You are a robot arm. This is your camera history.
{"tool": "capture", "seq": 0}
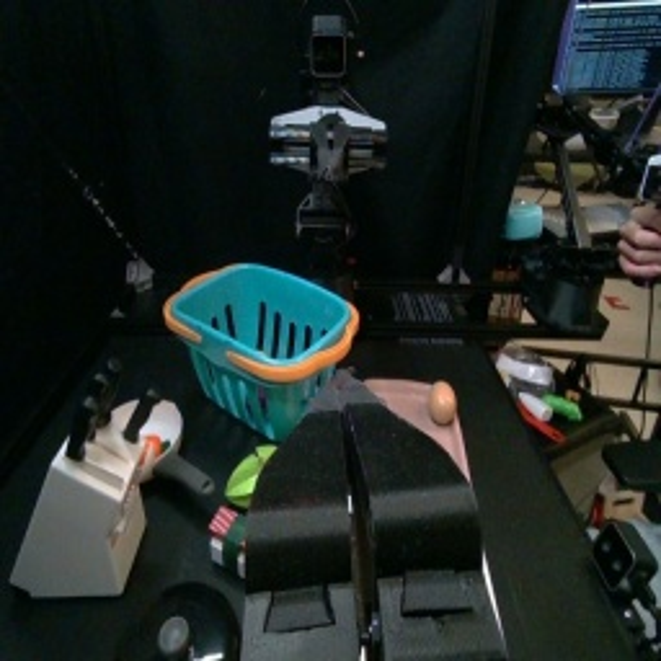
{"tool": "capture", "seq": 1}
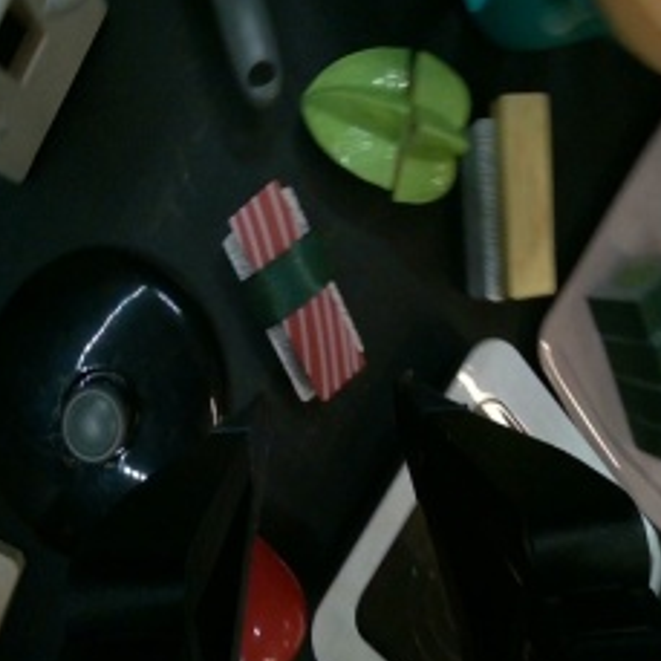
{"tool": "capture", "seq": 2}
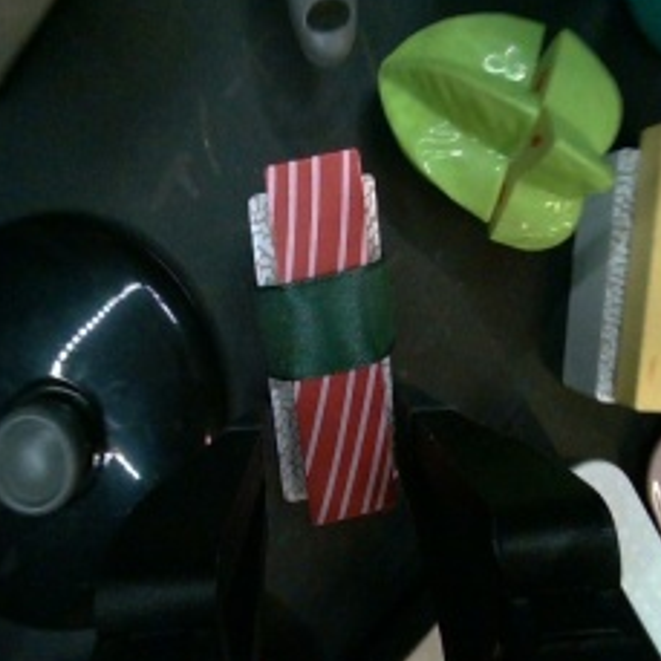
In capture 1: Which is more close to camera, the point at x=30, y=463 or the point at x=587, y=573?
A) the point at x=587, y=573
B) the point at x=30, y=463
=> A
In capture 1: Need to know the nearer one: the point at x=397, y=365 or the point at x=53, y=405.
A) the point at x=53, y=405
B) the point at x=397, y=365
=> A
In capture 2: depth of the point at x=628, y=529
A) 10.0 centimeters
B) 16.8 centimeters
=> B
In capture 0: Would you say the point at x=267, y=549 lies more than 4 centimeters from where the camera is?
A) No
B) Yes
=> B
